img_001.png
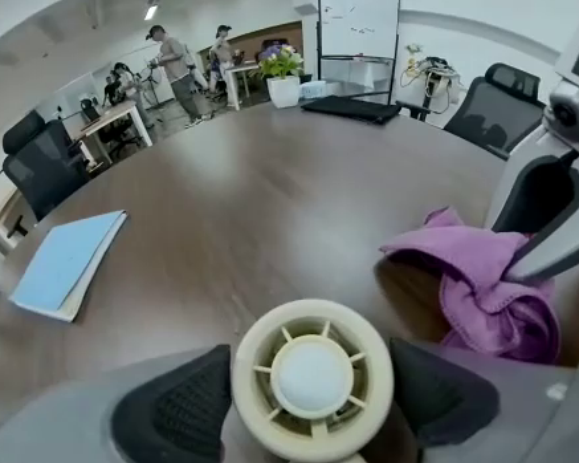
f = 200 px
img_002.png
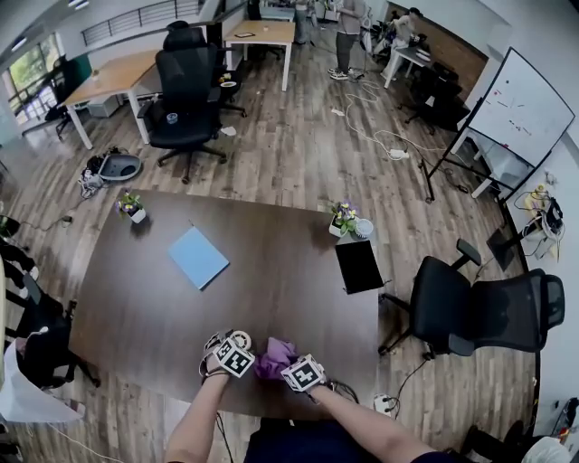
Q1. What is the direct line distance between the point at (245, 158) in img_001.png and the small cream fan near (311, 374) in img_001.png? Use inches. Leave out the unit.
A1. 11.2

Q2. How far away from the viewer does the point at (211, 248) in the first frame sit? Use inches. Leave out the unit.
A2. 7.0

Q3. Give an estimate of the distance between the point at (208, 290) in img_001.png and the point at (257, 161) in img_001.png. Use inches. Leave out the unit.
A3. 7.7

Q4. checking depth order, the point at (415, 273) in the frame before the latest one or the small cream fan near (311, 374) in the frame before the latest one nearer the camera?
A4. small cream fan near (311, 374) in the frame before the latest one

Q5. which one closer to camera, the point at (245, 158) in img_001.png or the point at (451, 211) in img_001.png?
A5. point at (451, 211) in img_001.png

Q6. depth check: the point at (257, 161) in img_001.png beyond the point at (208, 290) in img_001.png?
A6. yes

